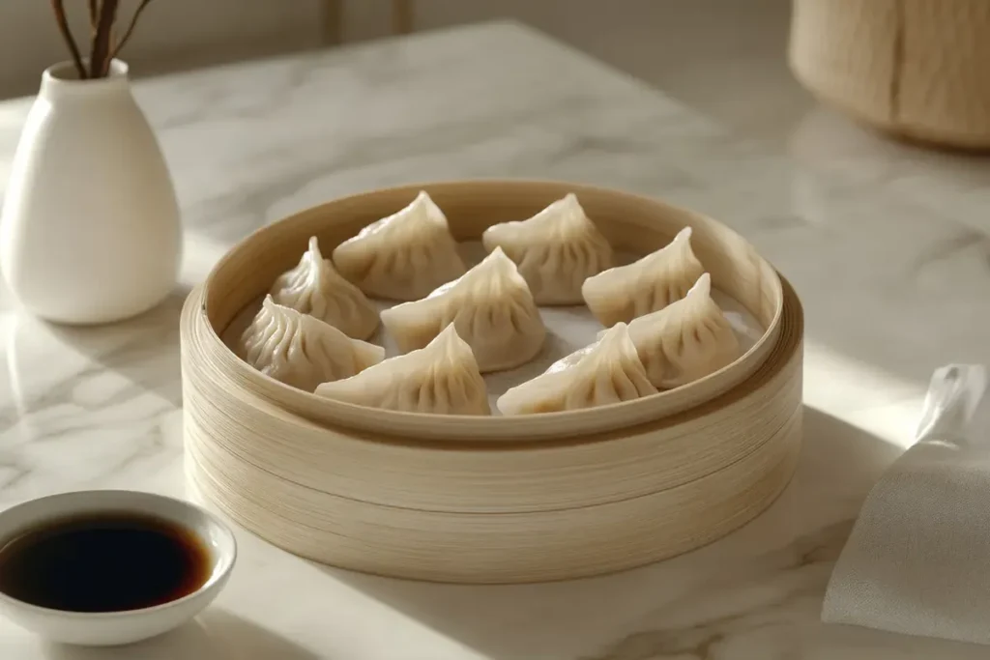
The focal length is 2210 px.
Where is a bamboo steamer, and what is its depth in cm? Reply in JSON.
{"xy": [493, 458], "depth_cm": 84.8}
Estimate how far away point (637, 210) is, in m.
1.087
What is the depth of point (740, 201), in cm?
127.8
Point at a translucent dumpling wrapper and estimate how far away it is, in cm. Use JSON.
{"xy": [419, 381], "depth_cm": 92.3}
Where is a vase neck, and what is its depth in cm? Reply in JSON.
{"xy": [83, 88], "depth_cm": 104.0}
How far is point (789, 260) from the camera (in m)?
1.192
